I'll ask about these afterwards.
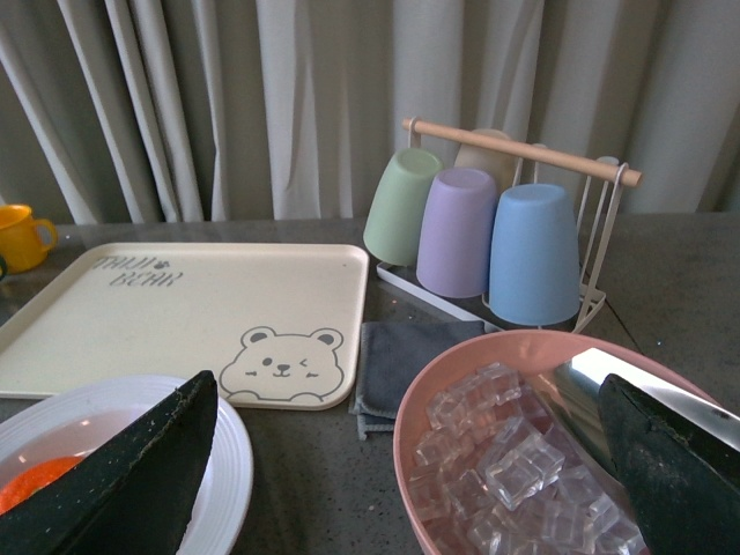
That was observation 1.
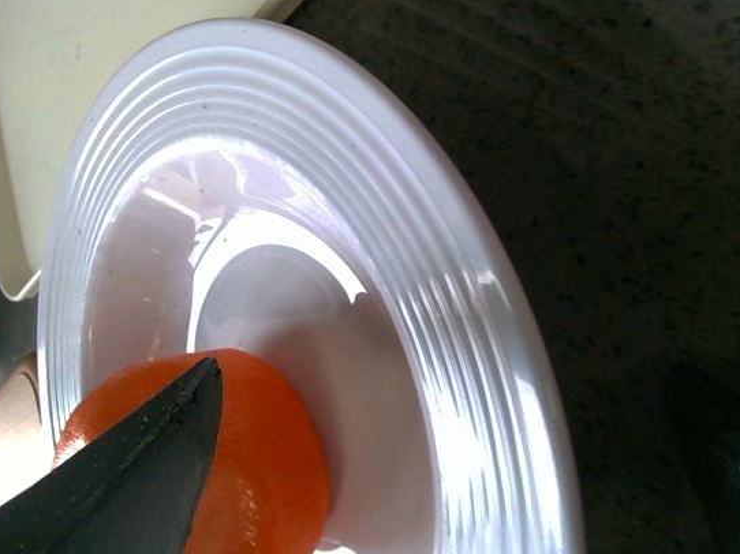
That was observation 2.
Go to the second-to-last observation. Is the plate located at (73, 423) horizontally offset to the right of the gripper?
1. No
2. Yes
1. No
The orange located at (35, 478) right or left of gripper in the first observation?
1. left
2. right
1. left
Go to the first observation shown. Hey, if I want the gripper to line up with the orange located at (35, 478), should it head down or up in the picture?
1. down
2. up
1. down
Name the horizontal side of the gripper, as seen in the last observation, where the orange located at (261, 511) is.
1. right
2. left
2. left
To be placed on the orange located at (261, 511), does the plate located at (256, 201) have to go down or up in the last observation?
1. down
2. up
1. down
